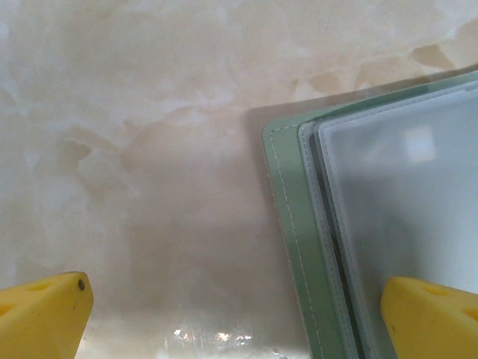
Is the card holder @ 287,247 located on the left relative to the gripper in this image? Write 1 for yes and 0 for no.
0
